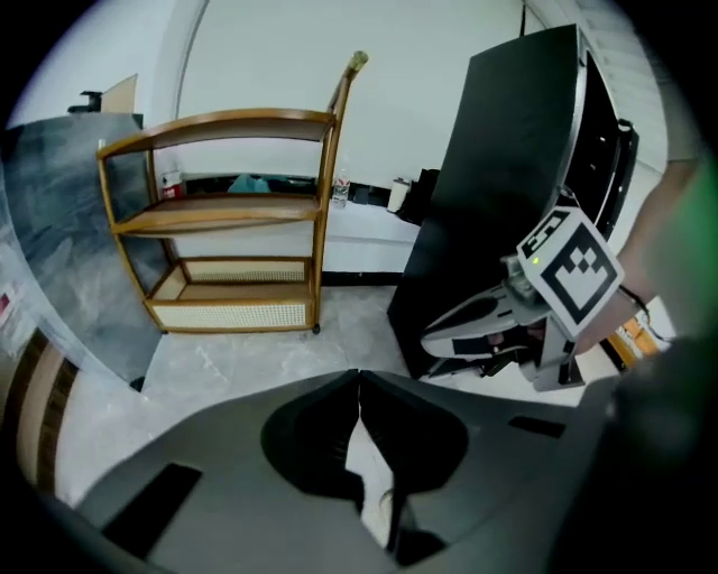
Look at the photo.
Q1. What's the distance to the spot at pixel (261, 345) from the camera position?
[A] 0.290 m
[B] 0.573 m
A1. [B]

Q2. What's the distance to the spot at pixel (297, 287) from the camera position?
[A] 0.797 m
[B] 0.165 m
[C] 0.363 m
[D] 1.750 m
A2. [A]

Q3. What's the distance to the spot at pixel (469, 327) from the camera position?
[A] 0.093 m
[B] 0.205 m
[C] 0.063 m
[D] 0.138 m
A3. [D]

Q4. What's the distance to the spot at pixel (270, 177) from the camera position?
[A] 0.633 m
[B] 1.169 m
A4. [A]

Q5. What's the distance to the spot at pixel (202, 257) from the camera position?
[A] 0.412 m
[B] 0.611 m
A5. [B]

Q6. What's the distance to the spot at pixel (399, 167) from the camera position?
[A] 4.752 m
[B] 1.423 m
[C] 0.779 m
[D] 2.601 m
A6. [C]

